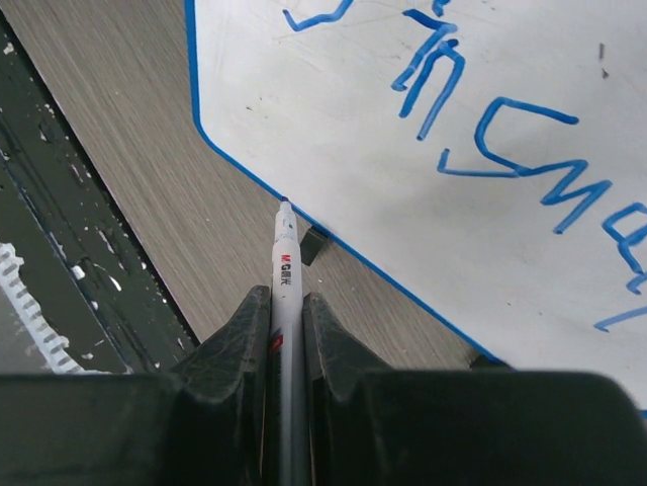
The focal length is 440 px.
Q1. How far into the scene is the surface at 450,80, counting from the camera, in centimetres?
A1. 15.6

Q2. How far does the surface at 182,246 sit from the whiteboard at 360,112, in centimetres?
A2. 18.8

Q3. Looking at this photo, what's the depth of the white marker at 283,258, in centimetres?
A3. 14.6

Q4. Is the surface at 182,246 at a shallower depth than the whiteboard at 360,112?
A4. no

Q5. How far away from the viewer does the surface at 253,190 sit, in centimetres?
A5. 31.0

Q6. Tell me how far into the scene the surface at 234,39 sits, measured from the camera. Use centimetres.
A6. 20.4

